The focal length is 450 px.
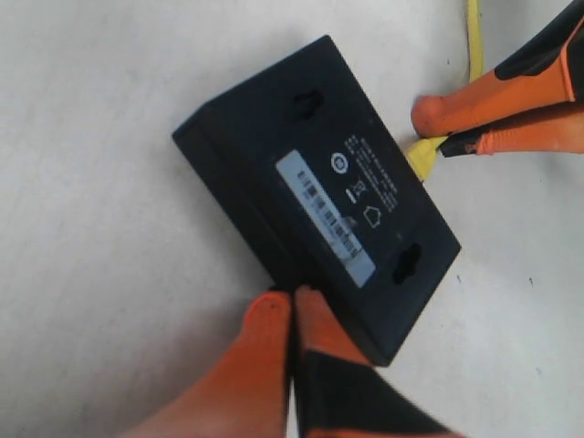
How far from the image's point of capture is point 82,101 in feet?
0.37

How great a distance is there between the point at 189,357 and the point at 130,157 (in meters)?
0.05

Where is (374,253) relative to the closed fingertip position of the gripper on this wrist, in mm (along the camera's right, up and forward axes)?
(22, 17, 5)

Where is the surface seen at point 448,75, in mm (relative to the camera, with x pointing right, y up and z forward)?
(75, 59, 214)

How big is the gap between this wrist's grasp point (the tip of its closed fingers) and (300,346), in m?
0.03

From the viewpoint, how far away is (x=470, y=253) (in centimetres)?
19.2

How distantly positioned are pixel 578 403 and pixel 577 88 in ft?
0.51

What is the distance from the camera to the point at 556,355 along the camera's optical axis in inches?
8.33

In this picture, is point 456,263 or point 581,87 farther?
point 456,263

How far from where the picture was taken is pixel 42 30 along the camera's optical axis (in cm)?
11.1

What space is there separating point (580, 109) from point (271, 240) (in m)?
0.12

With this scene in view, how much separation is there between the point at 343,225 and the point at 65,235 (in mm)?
68

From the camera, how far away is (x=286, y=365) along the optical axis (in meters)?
0.08

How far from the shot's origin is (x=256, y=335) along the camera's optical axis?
0.291 feet

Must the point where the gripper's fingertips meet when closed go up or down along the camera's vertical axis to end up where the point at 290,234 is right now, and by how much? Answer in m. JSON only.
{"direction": "up", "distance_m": 0.023}

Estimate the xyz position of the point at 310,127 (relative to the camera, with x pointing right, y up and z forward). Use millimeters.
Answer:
(5, 19, 122)

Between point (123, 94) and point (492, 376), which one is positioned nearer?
point (123, 94)

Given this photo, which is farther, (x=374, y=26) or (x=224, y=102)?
(x=374, y=26)

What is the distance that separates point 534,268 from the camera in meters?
0.22

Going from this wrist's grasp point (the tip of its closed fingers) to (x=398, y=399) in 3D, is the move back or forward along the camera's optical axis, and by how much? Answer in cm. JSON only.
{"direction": "back", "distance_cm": 4.9}

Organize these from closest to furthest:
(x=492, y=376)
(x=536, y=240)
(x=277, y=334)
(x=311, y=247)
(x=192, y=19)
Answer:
(x=277, y=334) < (x=311, y=247) < (x=192, y=19) < (x=492, y=376) < (x=536, y=240)

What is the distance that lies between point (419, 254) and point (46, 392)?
10.2cm

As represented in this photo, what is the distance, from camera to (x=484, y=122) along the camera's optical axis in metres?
0.18

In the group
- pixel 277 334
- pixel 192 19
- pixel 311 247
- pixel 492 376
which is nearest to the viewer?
pixel 277 334

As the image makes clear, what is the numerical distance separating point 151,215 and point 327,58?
0.220 feet

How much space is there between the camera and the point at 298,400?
0.10 meters

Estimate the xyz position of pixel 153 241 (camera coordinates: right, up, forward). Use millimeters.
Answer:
(-35, -11, 115)
